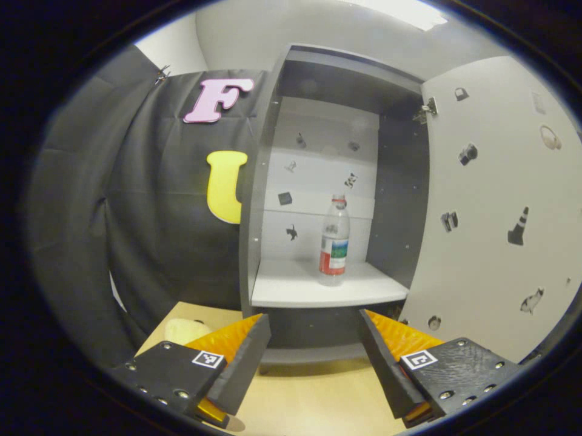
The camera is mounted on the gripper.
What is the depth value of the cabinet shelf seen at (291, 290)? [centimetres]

Roughly 39.6 cm.

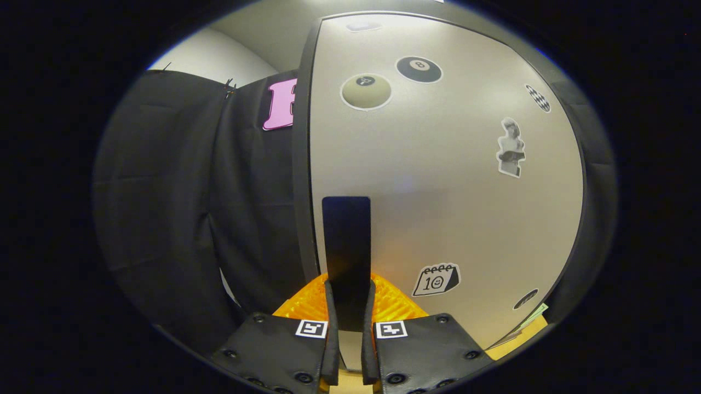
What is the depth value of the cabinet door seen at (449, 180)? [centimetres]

Roughly 12.4 cm.

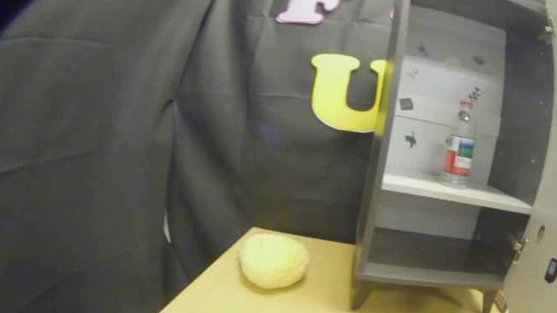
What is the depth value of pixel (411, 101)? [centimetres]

Roughly 72.4 cm.

